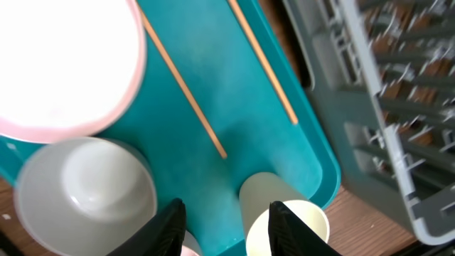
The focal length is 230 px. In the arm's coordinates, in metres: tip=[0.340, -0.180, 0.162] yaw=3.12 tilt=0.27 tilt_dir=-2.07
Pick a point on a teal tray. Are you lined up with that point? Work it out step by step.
Teal tray: at (269, 145)
Where the gripper would land: (208, 127)
Gap right in the image ≈ 0.071 m
Gap up in the image ≈ -0.023 m
Image right, in the arm's axes = (cos(yaw), sin(yaw)) = (cos(3.12), sin(3.12)) = (-1.000, 0.022)
Image up, in the arm's axes = (-sin(yaw), cos(yaw)) = (-0.022, -1.000)
Move = gap right * image right + gap up * image up = 0.071 * (-1.000, 0.022) + (-0.023) * (-0.022, -1.000) = (-0.070, 0.025) m
Target = tip + move = (0.340, -0.180) + (-0.070, 0.025) = (0.270, -0.155) m
Distance to move = sqrt((-0.070)^2 + 0.025^2) = 0.074 m
Lined up (within 0.02 m)? 0.074 >= 0.02, so no
